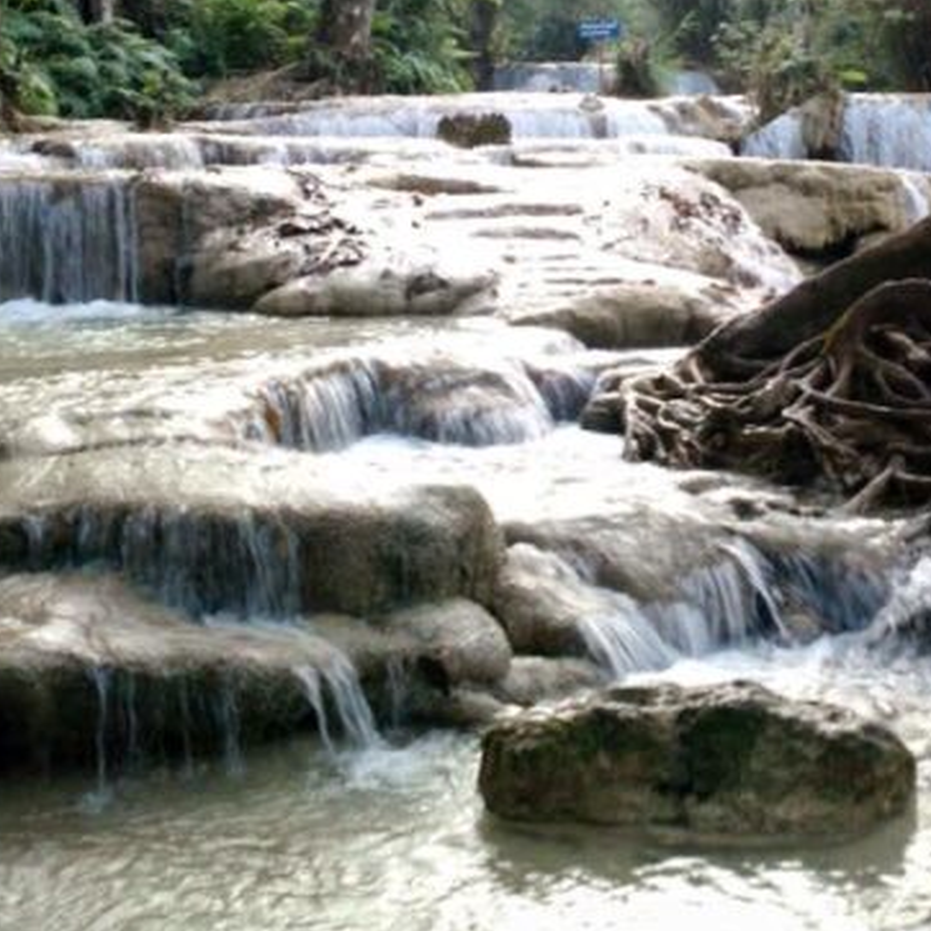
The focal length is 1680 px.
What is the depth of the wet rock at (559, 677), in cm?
515.2
